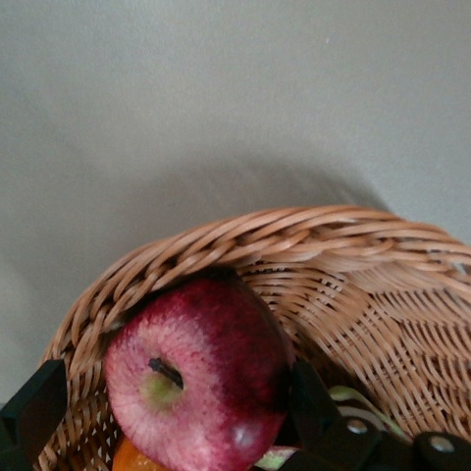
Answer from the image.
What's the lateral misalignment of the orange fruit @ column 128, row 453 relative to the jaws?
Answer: left 0.024 m
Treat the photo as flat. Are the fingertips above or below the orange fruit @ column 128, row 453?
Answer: above
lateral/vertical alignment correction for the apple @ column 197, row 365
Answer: right 0.009 m, then up 0.022 m
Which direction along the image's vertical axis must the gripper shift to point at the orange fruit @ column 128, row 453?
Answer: down
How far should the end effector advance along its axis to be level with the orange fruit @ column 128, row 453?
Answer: approx. 0.007 m
